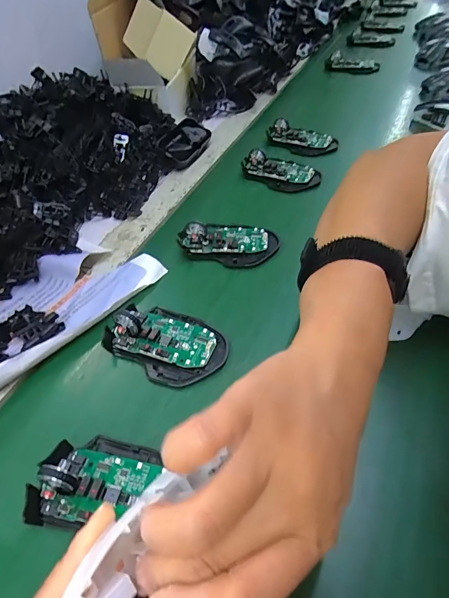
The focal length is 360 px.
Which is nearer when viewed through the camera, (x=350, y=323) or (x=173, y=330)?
(x=350, y=323)

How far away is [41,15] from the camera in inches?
44.64

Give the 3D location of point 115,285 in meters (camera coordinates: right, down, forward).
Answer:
(-0.120, -0.014, 0.400)

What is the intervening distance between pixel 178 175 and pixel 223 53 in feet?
1.251

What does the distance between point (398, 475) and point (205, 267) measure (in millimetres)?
273

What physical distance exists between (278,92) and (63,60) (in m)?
0.890

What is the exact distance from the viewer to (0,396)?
0.310m

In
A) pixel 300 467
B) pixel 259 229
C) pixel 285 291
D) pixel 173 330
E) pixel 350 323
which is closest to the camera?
pixel 300 467

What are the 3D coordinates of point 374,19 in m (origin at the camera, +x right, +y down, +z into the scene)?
(0.475, -0.879, 1.195)

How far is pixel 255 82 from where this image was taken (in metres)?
0.740

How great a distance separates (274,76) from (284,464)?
845 millimetres

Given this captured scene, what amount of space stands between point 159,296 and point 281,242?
0.516 feet

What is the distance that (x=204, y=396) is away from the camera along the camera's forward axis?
0.300 m

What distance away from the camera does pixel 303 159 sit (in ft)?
1.840

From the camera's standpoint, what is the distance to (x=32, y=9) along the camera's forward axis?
1127 mm

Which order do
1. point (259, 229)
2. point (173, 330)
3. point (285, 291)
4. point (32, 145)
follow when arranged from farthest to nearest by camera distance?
1. point (32, 145)
2. point (259, 229)
3. point (285, 291)
4. point (173, 330)

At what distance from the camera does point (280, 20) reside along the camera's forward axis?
93.3 centimetres

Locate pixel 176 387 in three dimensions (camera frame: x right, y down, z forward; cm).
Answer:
(-4.1, 7.7, 30.6)

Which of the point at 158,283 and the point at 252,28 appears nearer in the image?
the point at 158,283

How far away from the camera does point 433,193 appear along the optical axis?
0.858ft

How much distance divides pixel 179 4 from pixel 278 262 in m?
0.676

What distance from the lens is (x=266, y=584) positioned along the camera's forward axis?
11.1cm
